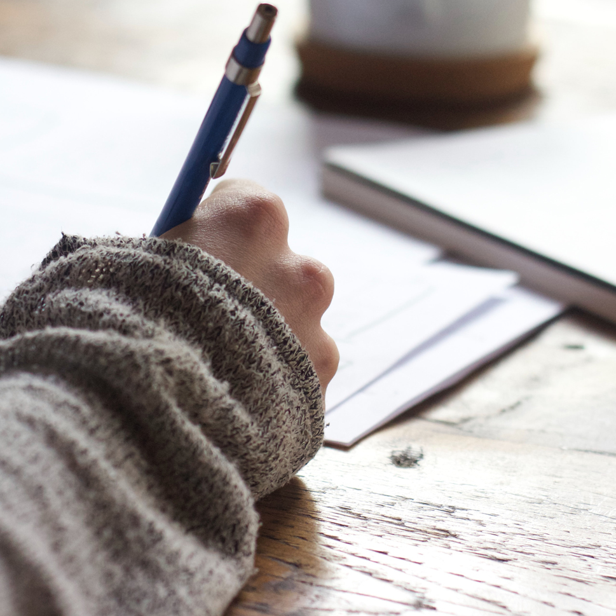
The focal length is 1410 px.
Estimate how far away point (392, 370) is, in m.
0.53
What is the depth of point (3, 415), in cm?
38.5
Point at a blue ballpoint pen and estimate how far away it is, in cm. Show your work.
Pixel: (219, 123)
Opposite edges: (158, 235), (273, 7)
Size in pixels = √((273 - 158)² + (235 - 7)²) = 255 px
Real size ≈ 8.4 cm
Depth = focal length · real size / size in pixels = 1410 · 8.4 / 255 = 46.4 cm
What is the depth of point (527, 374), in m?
0.53
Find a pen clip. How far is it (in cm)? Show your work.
Pixel: (235, 135)
Opposite edges: (213, 178), (259, 84)
Size in pixels = √((259 - 213)² + (178 - 84)²) = 105 px
Real size ≈ 3.5 cm
Depth = focal length · real size / size in pixels = 1410 · 3.5 / 105 = 47.0 cm
